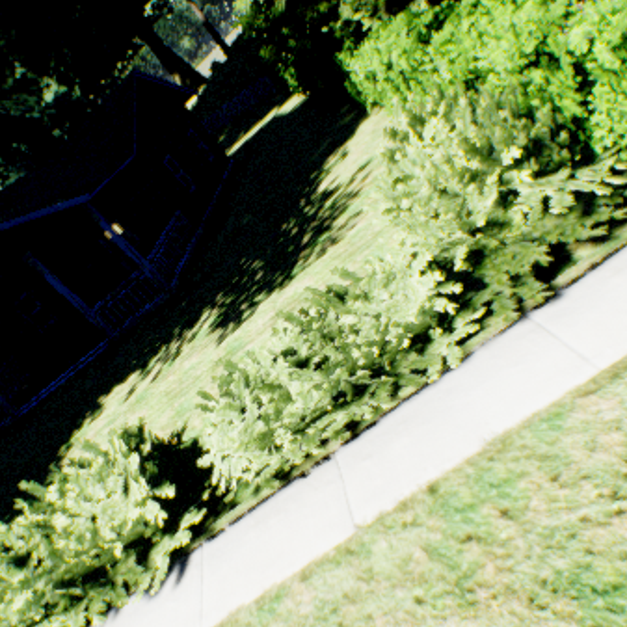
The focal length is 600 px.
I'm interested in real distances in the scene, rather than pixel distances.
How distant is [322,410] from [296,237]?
752 centimetres

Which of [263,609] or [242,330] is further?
[242,330]

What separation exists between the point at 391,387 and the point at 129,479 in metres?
3.05

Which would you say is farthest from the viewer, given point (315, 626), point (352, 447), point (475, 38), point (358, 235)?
point (358, 235)

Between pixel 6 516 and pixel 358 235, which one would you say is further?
pixel 6 516

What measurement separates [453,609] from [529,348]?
238 centimetres

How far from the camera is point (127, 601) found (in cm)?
582

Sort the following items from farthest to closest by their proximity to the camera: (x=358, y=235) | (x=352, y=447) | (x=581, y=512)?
1. (x=358, y=235)
2. (x=352, y=447)
3. (x=581, y=512)

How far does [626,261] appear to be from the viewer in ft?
17.8

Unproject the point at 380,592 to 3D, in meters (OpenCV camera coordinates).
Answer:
(0.47, 2.04, 4.28)

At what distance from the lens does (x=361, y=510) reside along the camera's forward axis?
200 inches

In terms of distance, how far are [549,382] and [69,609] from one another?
5.71 m

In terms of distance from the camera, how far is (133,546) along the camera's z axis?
254 inches

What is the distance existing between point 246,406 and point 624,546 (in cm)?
375

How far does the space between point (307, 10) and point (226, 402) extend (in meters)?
16.6

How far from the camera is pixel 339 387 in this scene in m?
5.83

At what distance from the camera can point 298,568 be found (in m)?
5.01

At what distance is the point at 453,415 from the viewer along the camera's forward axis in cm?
529

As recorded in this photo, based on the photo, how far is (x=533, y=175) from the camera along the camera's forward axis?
236 inches

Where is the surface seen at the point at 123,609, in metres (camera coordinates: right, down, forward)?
(-2.12, 3.30, 6.20)

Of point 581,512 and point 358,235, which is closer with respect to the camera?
point 581,512

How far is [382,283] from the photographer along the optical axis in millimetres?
6009

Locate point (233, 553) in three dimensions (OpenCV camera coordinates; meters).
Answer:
(-0.82, 2.41, 5.74)
